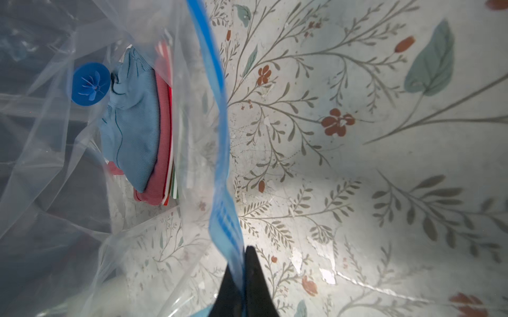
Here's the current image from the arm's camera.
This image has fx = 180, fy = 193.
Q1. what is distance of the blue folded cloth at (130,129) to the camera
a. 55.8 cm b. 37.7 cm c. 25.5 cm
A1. c

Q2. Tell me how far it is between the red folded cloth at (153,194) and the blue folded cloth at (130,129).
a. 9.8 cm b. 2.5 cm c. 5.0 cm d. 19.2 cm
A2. a

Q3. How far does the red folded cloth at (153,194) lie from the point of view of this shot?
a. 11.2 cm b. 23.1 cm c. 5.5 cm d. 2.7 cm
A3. b

